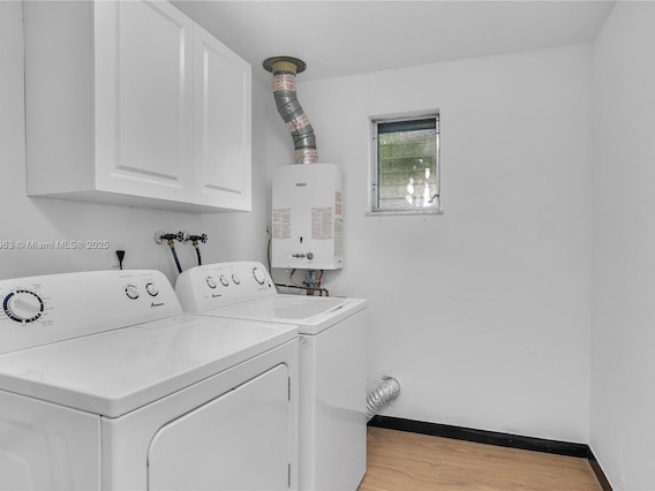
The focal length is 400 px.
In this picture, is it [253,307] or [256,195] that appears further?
[256,195]

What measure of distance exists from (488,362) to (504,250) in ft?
2.24

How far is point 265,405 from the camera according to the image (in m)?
1.24

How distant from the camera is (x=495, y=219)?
2389mm

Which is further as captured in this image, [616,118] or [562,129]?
[562,129]

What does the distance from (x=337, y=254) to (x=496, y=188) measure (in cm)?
104

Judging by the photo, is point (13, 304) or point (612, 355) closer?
point (13, 304)

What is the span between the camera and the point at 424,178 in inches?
103

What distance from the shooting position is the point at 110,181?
4.22 feet

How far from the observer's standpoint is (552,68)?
2.27 m

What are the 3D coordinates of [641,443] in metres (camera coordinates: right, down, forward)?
(1.23, 0.78, 1.56)

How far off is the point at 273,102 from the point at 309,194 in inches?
32.6

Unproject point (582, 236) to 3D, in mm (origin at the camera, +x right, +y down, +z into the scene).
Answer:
(1433, -49, 2228)

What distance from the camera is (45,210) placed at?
141cm

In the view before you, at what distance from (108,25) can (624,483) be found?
8.76 ft

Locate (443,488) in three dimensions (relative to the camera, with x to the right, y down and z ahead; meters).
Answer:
(0.58, 1.21, 1.99)

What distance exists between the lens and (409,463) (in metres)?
2.21

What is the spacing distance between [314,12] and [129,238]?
1364 mm

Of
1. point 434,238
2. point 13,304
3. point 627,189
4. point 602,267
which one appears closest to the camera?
point 13,304

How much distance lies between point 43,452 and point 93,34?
45.6 inches

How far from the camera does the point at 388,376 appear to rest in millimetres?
2603

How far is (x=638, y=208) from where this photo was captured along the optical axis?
1.59 meters

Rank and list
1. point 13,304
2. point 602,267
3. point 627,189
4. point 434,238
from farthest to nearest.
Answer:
point 434,238, point 602,267, point 627,189, point 13,304
